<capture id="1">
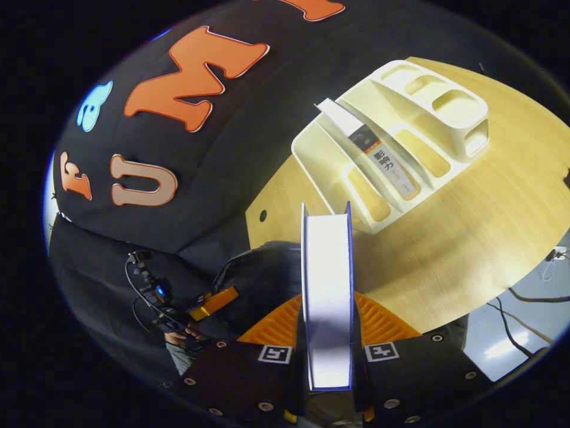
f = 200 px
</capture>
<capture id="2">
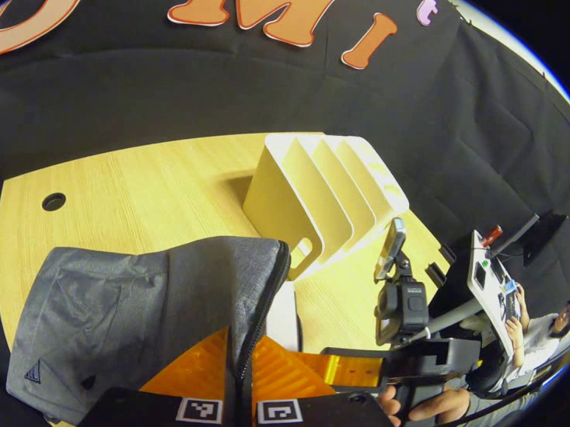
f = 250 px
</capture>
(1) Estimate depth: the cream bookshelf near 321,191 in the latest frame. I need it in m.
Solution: 0.446 m
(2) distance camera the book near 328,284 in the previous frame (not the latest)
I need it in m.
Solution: 0.109 m
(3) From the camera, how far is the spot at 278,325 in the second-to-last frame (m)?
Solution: 0.093 m
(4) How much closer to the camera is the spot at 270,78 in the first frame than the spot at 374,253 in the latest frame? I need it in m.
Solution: 0.204 m
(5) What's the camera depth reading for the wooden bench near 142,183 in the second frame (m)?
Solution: 0.472 m
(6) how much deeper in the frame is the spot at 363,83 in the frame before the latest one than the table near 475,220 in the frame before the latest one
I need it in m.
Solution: 0.067 m
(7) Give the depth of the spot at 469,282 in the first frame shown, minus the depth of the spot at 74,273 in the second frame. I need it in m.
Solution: -0.067 m
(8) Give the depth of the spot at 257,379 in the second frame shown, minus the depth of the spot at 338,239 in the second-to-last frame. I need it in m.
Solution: -0.038 m
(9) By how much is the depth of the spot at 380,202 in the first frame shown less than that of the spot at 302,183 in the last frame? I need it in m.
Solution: 0.078 m
